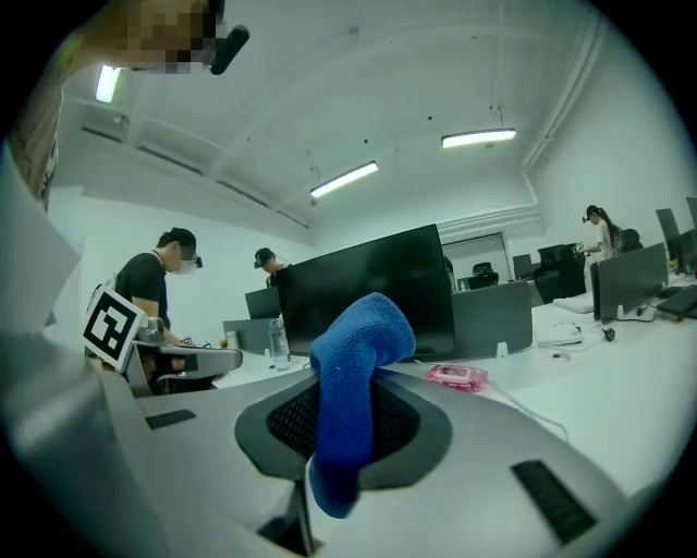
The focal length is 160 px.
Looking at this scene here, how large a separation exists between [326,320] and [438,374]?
0.392m

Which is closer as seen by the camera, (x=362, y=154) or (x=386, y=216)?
(x=362, y=154)

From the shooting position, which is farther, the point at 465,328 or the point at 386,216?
the point at 386,216

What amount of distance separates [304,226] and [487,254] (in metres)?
4.607

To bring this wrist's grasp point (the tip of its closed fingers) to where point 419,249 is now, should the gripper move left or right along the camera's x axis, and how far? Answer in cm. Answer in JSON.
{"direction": "right", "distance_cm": 19.8}

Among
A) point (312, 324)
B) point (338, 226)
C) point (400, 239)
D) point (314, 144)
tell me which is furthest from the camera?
point (338, 226)

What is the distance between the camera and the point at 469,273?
3.168 m

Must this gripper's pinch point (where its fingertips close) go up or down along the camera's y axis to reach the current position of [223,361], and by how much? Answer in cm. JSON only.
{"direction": "down", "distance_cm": 4.9}

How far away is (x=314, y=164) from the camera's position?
8.417ft

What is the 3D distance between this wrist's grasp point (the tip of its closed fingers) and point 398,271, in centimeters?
37.4

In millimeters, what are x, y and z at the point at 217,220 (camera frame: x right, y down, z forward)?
(-2107, -1004, 2153)

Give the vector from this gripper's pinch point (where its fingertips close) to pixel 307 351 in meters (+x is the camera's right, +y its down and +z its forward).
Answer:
(-0.147, 0.210, 0.488)

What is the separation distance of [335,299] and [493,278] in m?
2.946

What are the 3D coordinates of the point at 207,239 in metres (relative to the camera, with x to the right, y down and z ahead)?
(-2.065, -0.643, 1.947)

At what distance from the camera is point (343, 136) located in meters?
2.104

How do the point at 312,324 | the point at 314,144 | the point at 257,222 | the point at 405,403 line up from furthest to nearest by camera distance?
the point at 257,222 → the point at 314,144 → the point at 312,324 → the point at 405,403

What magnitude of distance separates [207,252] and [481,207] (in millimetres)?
5007

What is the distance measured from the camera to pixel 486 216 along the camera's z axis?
245.6 cm

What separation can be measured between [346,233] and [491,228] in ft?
10.999

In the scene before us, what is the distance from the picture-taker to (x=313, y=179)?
9.549 ft

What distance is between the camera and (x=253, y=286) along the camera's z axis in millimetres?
2546

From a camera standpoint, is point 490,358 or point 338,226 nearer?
point 490,358

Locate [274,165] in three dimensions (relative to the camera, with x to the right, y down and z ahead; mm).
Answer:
(-1286, -2077, 2401)

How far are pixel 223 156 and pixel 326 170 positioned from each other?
5.904ft

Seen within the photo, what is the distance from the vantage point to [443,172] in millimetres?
2901

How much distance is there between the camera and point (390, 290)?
17.81 inches

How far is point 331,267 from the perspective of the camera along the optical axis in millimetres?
534
